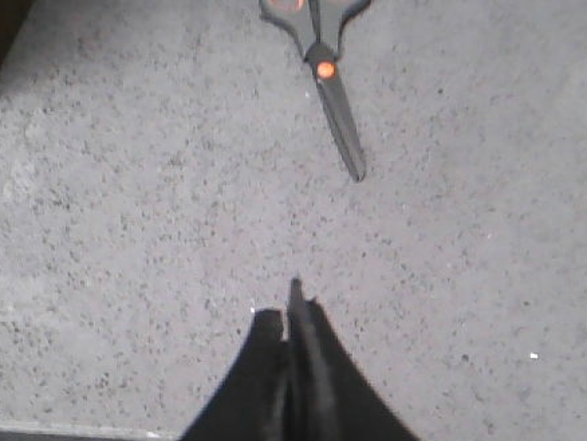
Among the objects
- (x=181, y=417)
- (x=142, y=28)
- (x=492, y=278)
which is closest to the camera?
(x=181, y=417)

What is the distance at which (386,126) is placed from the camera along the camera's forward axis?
0.38 m

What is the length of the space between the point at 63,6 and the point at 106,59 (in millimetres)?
59

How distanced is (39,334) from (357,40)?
0.26m

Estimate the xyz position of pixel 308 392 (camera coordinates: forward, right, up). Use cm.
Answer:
(8.7, 0.2, -2.2)

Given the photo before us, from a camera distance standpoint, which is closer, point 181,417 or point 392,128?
point 181,417

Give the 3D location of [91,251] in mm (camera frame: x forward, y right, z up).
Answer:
(320, -98, -15)

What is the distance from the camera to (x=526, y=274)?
1.099 ft

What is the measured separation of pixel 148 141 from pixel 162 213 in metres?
0.05

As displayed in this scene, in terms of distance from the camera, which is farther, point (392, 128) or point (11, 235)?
point (392, 128)

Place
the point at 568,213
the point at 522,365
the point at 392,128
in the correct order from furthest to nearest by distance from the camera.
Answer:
the point at 392,128 → the point at 568,213 → the point at 522,365

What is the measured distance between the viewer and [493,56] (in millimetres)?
424

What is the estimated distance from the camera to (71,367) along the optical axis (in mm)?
289

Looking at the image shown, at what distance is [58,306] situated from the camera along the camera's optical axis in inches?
11.97

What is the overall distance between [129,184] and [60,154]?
42mm

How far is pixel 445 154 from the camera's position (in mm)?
374

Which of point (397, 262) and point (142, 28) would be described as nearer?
point (397, 262)

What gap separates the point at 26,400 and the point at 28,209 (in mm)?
97

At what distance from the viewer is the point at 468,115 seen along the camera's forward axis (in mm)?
393

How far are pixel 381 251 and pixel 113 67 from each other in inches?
7.64

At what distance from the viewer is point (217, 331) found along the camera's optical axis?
0.30 metres

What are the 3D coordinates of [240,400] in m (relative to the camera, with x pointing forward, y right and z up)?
(0.085, -0.007, -0.022)

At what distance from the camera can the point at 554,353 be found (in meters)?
0.31
